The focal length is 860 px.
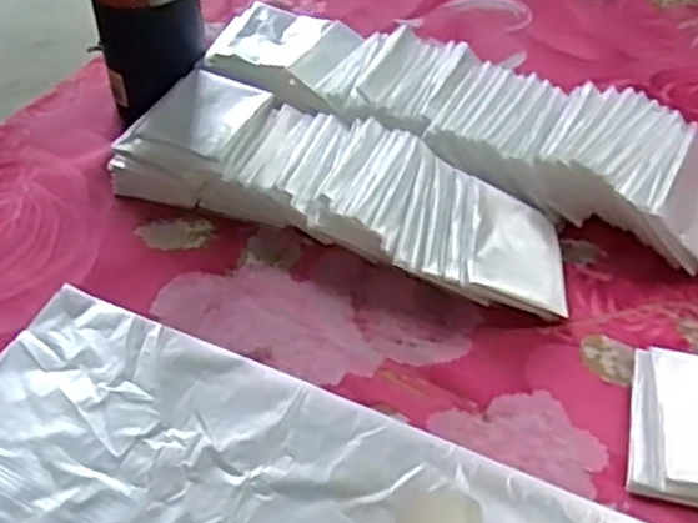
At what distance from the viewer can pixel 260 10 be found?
660mm

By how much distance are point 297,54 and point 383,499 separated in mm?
332

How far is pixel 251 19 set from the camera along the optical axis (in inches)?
25.62

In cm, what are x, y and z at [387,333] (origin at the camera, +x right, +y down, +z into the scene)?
(2.2, 4.1, 49.1)

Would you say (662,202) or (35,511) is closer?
(35,511)

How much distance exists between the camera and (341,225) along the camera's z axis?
511mm

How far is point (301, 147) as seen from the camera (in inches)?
22.02

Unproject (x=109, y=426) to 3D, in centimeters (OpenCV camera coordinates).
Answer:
(-12.7, 8.7, 45.1)

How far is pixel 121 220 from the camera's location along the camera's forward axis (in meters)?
0.567

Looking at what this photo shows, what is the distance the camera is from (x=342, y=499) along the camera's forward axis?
1.378 feet

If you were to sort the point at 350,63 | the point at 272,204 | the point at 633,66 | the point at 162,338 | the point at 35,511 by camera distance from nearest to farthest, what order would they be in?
1. the point at 35,511
2. the point at 162,338
3. the point at 272,204
4. the point at 350,63
5. the point at 633,66

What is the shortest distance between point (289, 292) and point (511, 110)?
0.190 metres

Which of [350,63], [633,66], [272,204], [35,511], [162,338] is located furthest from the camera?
[633,66]

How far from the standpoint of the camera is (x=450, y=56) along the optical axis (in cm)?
59.7

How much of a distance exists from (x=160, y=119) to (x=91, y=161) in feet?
0.239

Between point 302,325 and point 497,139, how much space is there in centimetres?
17.3

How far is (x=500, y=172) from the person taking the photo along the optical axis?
54.9 centimetres

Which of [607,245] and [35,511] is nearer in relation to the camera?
[35,511]

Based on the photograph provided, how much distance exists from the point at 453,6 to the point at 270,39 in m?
0.198

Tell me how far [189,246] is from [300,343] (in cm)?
10.9

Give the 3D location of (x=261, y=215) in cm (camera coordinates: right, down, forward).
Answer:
(-5.6, -3.0, 55.4)

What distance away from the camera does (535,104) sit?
0.570m
